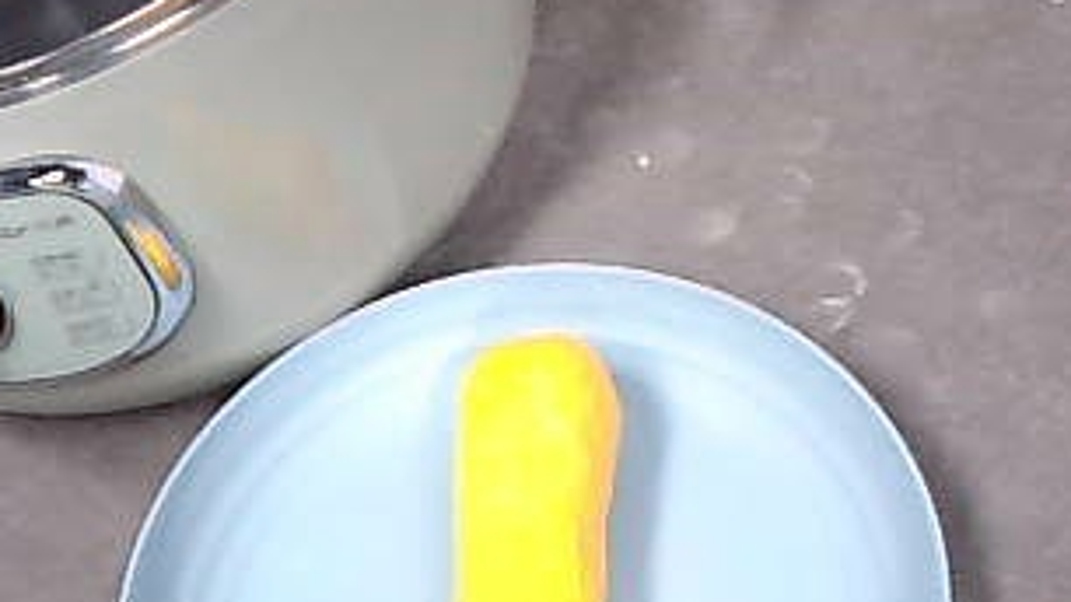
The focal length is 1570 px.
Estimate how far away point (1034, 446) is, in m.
0.393
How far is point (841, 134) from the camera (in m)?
0.459
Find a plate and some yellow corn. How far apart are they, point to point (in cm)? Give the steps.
Plate: pixel (778, 551), depth: about 38.9 cm
Yellow corn: pixel (537, 428), depth: about 38.5 cm
Offset across the image: about 6.7 cm
Depth offset = 38.9 - 38.5 = 0.4 cm
Straight-line distance = sqrt(offset across the image^2 + depth offset^2) = sqrt(6.7^2 + 0.4^2) = 6.7 cm
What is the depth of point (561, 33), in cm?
51.1
